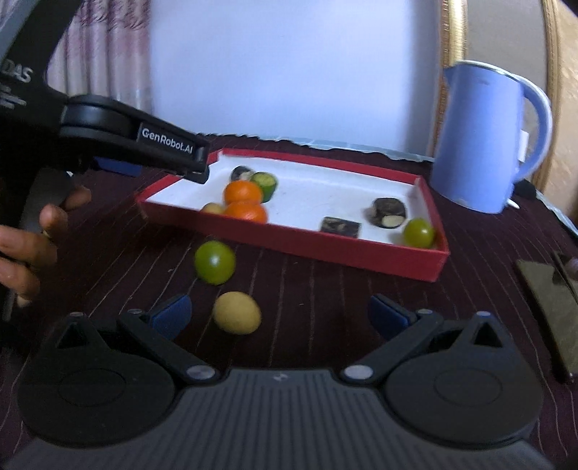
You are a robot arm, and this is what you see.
* **the shallow red tray @ <361, 259> depth (from camera):** 22cm
* **the small yellow fruit @ <212, 209> vs the green fruit @ <418, 233> nearer camera:** The green fruit
* **range offset the point at <449, 188> behind the point at <75, 269>:** 15cm
* **the point at <421, 305> depth (from camera):** 18cm
* **the point at <390, 47> depth:** 64cm
* **closer to viewer the point at <81, 125> vs the point at <365, 51>:** The point at <81, 125>
* **straight-line distance the green fruit @ <418, 233> to the shallow red tray @ <361, 259>:** 6cm
